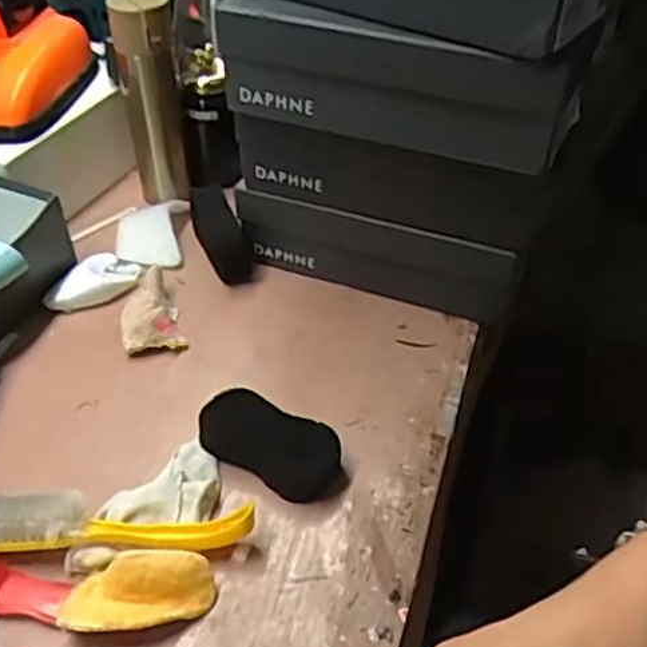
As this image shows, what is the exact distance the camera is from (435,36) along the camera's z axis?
580mm

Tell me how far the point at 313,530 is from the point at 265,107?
0.37 m

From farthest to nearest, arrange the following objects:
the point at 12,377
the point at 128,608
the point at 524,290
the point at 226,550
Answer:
the point at 524,290, the point at 12,377, the point at 226,550, the point at 128,608

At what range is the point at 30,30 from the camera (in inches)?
32.86

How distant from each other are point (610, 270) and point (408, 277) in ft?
1.49

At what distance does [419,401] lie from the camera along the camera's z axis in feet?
2.26

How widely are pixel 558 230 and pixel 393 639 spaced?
0.67m

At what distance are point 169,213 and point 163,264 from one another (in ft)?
0.22

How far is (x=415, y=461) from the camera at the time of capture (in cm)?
63.3

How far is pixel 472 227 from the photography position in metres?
1.01

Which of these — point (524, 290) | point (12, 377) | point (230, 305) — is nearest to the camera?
point (12, 377)

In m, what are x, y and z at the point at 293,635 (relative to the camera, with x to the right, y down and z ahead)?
(-0.021, 0.223, 0.530)

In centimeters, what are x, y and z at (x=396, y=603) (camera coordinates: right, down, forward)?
(5.4, 20.6, 54.8)

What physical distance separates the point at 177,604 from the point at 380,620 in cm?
14.7

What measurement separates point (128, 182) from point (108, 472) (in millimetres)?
427

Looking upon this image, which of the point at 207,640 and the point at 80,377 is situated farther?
the point at 80,377

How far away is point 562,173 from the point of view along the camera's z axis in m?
0.94

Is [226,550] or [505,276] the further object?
[505,276]

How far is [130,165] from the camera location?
920 millimetres

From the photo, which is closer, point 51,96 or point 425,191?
point 51,96

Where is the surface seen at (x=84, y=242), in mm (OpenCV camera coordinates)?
(-278, -94, 882)

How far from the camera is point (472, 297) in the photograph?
75.0 centimetres

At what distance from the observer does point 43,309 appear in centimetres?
77.5
